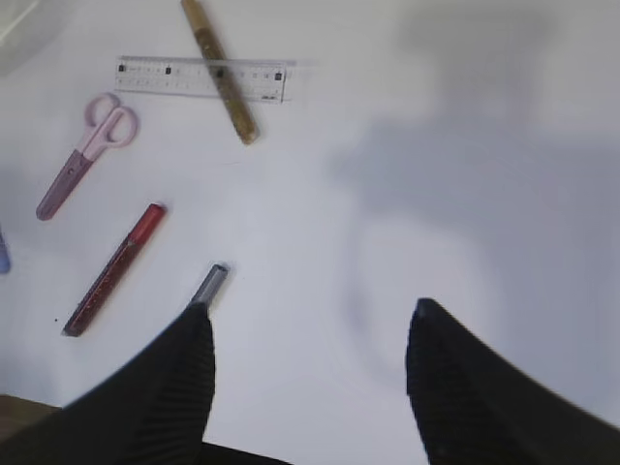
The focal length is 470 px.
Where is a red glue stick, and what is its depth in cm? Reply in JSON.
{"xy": [115, 269], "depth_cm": 37.7}
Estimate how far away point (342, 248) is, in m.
0.34
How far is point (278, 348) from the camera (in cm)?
34.4
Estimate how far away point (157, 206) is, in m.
0.37
